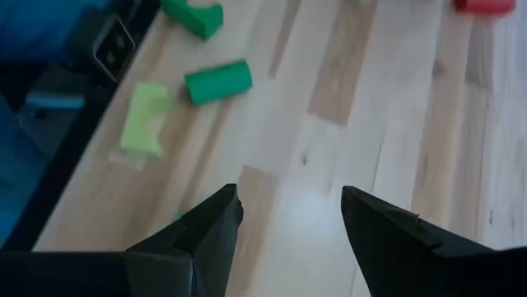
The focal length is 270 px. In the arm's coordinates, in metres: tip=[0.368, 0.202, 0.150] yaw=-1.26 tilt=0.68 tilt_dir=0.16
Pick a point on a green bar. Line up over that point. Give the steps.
Green bar: at (216, 82)
Spot straight below the gripper: (259, 219)
Gap right in the picture ≈ -0.045 m
Gap up in the picture ≈ 0.119 m
Picture right, in the arm's axes = (cos(yaw), sin(yaw)) = (cos(-1.26), sin(-1.26)) = (0.306, -0.952)
Picture up, in the arm's axes = (-sin(yaw), cos(yaw)) = (0.952, 0.306)
Move = gap right × picture right + gap up × picture up = -0.045 × (0.306, -0.952) + 0.119 × (0.952, 0.306) = (0.100, 0.079) m
Target = tip + move = (0.368, 0.202) + (0.100, 0.079) = (0.468, 0.281) m
Distance to move = √(0.100² + 0.079²) = 0.127 m
Lined up to begin with (within 0.02 m)? 0.127 ≥ 0.02, so no
